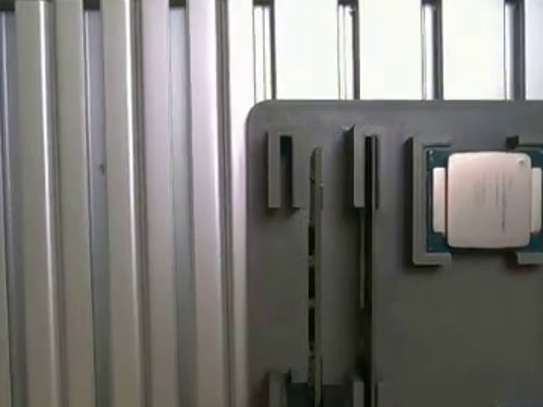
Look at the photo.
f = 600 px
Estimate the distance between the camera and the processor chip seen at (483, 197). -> 263 millimeters
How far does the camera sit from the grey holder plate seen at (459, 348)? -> 275 millimeters
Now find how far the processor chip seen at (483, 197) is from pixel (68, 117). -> 193 millimeters
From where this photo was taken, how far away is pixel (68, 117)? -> 282 millimeters
